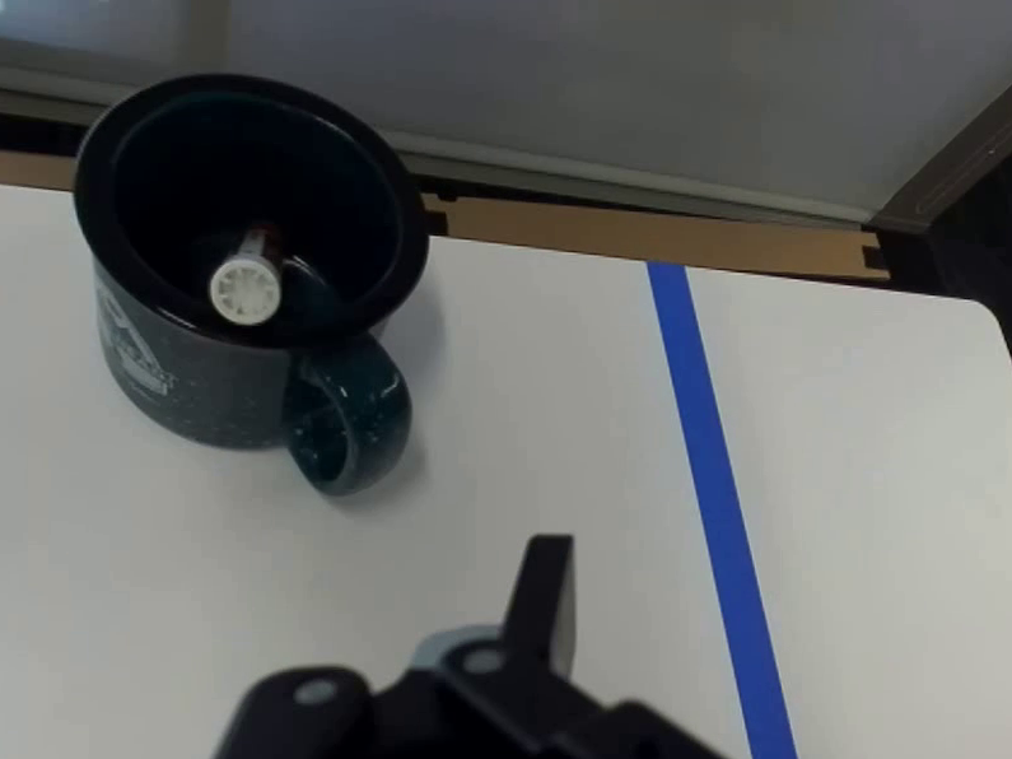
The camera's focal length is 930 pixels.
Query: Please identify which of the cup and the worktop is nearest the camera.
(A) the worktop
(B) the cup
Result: B
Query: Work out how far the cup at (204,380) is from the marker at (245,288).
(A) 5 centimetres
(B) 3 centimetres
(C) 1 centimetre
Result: A
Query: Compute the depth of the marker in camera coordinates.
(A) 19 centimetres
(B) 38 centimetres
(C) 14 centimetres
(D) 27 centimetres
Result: D
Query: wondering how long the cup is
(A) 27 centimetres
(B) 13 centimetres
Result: B
